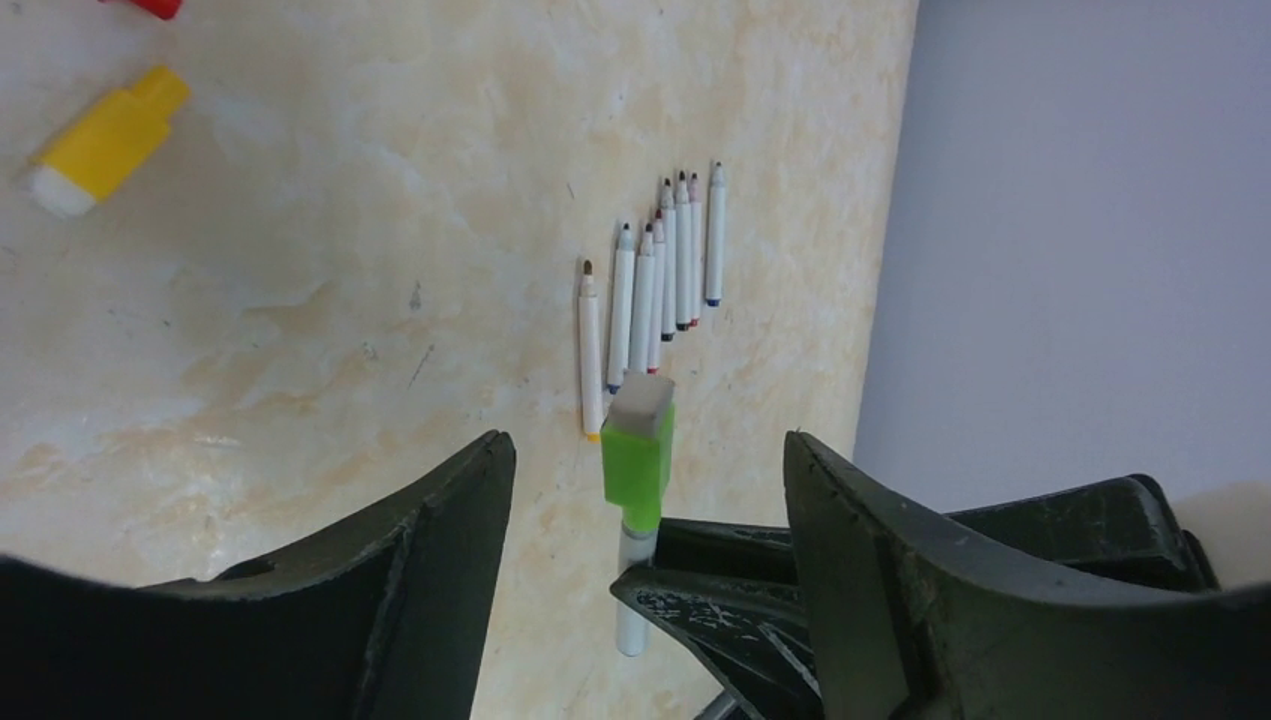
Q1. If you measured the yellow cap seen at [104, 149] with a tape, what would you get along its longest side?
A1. 3.4 cm

